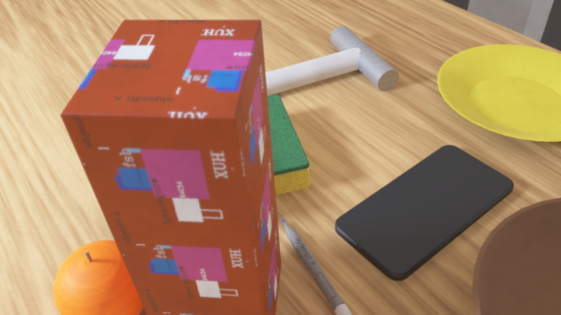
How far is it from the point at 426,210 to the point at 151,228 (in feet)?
0.82

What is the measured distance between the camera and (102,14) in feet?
2.39

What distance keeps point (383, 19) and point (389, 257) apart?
0.39 m

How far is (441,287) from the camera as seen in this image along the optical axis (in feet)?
1.23

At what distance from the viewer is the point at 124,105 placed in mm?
207

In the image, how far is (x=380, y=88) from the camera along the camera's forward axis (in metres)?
0.55

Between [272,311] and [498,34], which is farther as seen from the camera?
[498,34]

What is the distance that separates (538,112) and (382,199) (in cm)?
20.8

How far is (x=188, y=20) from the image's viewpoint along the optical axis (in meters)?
0.26

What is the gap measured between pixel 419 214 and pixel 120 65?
0.913ft

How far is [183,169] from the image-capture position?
220 mm

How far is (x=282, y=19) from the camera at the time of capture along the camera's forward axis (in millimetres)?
691

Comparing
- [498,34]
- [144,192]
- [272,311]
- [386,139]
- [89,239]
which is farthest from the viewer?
[498,34]

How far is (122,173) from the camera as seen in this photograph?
22.6 centimetres

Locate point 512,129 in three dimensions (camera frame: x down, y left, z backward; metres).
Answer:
(-0.028, -0.226, -0.495)

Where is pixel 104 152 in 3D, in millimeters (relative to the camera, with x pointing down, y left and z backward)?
(-2, 75, -218)

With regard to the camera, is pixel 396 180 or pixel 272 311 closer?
pixel 272 311
